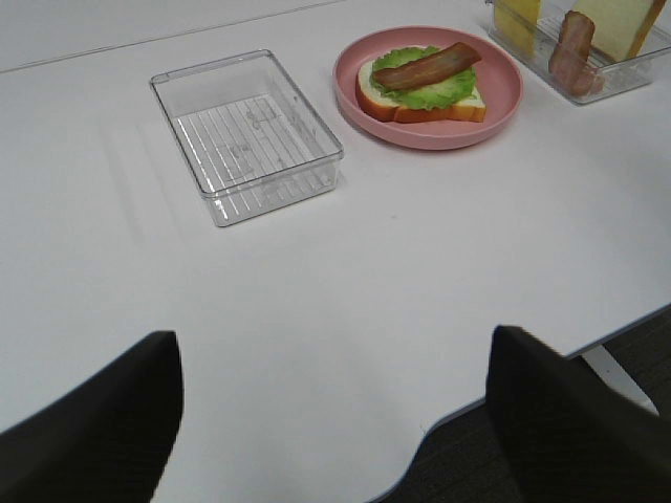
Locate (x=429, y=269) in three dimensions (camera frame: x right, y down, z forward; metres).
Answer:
(0.082, 0.035, 0.443)

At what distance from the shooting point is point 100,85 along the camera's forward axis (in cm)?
60.5

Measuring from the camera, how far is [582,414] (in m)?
0.082

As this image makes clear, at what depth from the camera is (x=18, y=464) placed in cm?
6.8

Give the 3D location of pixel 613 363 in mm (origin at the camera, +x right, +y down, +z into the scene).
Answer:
(636, 306, 1186)

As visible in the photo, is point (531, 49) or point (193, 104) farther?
point (531, 49)

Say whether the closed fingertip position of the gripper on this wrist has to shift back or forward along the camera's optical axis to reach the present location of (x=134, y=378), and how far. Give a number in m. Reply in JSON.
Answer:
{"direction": "back", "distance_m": 0.027}

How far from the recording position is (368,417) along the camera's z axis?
360 mm

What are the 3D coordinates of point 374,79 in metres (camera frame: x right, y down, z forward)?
(0.046, -0.165, 0.573)

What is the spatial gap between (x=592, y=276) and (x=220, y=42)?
51.4 cm

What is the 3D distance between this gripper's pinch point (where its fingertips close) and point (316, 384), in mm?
267

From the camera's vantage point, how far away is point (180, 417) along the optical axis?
11.9 cm

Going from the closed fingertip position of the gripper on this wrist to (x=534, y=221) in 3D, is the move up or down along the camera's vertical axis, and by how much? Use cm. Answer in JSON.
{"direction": "up", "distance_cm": 3.8}

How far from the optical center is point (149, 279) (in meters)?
0.431

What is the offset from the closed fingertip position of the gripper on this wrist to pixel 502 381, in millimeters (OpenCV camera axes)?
(36, 1, -9)

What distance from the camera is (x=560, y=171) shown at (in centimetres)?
52.6

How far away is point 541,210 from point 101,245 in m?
0.401

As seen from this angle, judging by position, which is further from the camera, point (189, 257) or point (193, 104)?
point (193, 104)

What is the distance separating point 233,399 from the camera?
36.6 centimetres

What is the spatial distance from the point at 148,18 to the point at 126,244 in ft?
1.294

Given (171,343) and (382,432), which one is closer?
(171,343)

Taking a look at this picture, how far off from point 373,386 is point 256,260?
0.485ft

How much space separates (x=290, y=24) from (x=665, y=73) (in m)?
0.478

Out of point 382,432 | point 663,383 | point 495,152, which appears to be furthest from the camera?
point 663,383

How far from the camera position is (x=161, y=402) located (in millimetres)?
106

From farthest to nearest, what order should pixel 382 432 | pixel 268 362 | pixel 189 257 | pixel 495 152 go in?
1. pixel 495 152
2. pixel 189 257
3. pixel 268 362
4. pixel 382 432

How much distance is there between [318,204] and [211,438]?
0.226m
